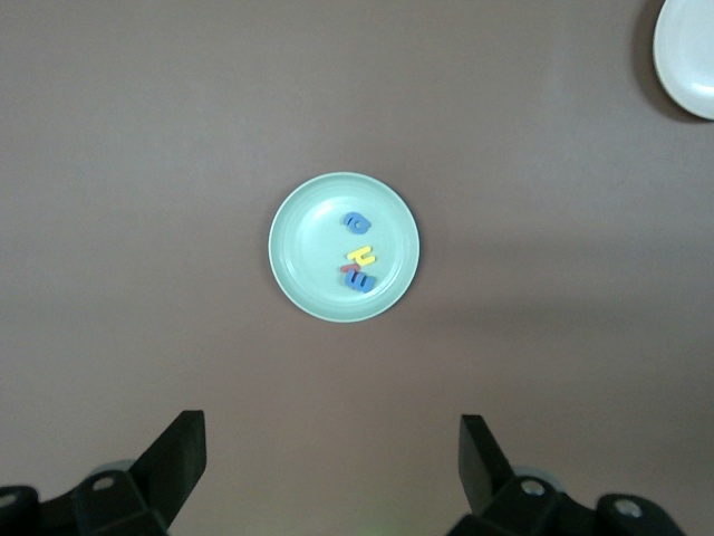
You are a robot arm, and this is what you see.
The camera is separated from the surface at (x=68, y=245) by 60 cm.
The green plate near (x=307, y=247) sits 59 cm from the camera.
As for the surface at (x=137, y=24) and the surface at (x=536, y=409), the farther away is the surface at (x=536, y=409).
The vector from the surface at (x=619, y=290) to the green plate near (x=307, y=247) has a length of 45 cm.
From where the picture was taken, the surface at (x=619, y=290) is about 61 cm away.
